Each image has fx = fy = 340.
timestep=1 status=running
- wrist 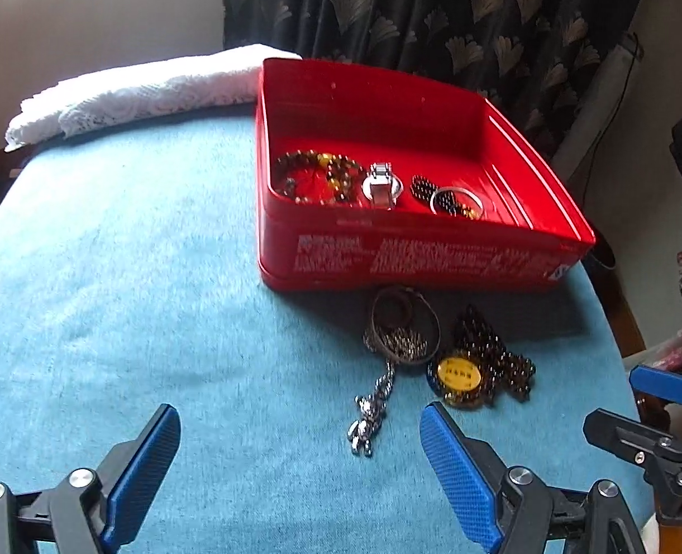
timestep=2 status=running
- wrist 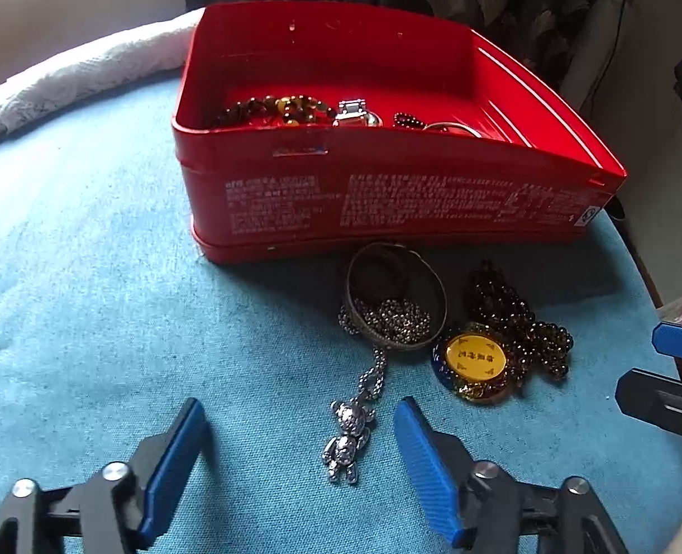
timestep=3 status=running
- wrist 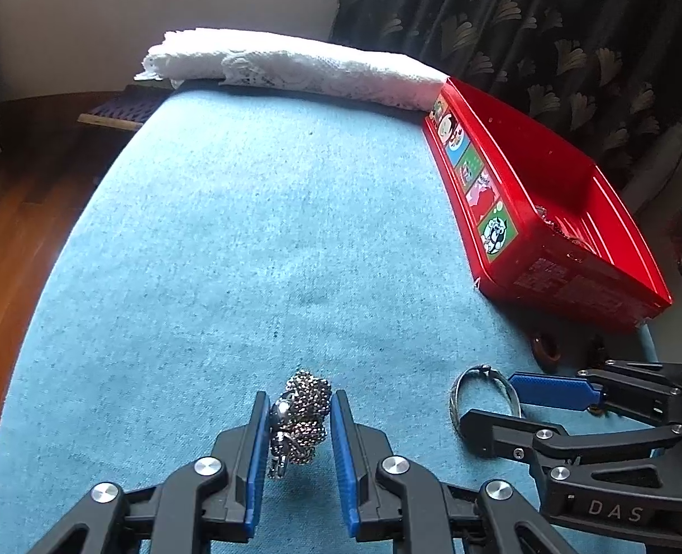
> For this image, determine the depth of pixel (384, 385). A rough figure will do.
6 inches.
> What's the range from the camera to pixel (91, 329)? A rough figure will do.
5 inches.
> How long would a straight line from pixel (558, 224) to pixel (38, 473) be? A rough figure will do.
19 inches.
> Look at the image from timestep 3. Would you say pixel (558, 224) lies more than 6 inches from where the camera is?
Yes.
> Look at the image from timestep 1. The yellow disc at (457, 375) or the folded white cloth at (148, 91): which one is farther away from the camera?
The folded white cloth.
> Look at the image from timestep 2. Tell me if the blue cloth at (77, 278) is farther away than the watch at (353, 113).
No.
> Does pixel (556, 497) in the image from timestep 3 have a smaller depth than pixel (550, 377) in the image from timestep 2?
Yes.
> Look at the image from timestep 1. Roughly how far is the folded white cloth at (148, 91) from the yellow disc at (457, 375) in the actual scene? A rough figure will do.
14 inches.
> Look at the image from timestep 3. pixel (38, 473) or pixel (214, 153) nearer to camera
Pixel (38, 473).
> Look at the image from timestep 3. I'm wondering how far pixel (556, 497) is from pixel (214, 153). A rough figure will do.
10 inches.
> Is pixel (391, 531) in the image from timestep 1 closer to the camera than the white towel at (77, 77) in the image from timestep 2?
Yes.
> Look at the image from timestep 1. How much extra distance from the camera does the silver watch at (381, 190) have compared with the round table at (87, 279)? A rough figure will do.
3 inches.
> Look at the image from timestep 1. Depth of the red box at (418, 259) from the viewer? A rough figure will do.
8 inches.
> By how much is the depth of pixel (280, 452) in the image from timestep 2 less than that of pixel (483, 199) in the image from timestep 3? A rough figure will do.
5 inches.
